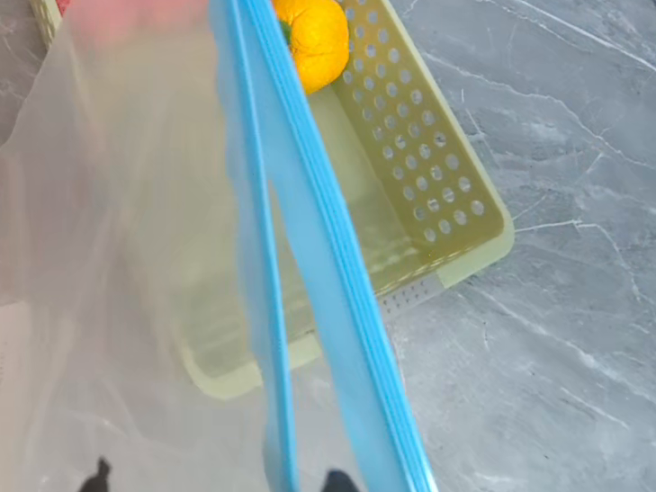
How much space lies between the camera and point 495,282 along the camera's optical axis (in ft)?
1.54

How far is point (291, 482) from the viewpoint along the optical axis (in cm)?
11.0

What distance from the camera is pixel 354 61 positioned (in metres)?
0.43

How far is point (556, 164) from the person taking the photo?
530mm

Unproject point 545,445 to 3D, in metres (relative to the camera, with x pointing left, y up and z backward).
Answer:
(-0.135, -0.117, -0.446)

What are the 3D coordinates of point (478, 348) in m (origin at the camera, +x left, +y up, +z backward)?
(-0.096, -0.061, -0.446)

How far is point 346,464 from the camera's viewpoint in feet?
1.25

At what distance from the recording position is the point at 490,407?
17.18 inches

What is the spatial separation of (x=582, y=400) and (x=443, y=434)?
0.12m

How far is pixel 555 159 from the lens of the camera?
530 mm

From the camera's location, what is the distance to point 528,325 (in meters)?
0.47

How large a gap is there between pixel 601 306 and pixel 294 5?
0.31m

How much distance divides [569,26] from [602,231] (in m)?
0.19

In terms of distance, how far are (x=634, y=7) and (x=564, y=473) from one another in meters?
0.44

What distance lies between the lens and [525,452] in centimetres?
43.8

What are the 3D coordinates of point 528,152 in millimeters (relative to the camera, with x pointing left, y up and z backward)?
(-157, 75, -522)

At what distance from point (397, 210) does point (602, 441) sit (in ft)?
0.65
